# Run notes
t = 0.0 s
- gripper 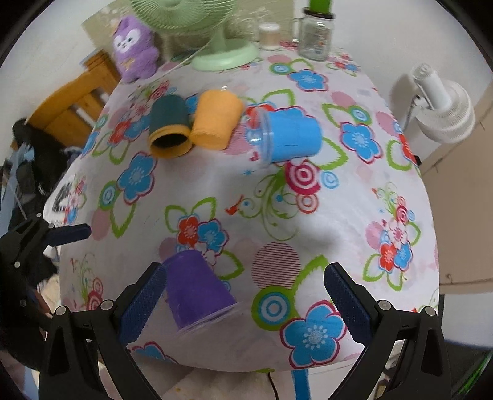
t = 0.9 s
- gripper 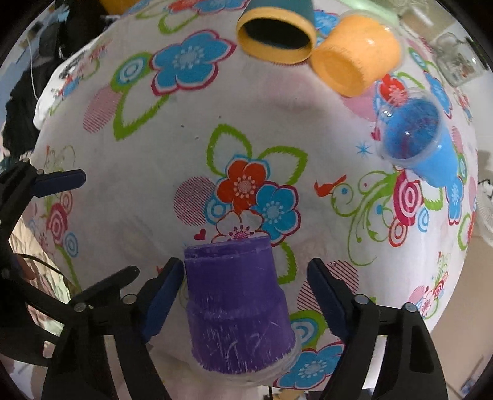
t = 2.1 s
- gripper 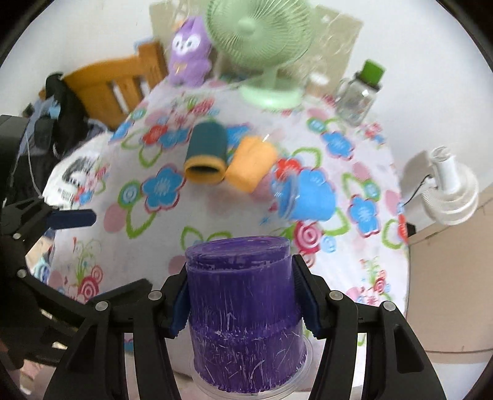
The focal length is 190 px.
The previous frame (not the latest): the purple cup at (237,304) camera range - 3.3 inches
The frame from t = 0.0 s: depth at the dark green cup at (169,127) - 8.9 inches
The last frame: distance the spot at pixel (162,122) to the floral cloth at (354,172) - 17.7 inches
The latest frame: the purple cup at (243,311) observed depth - 2.7 inches
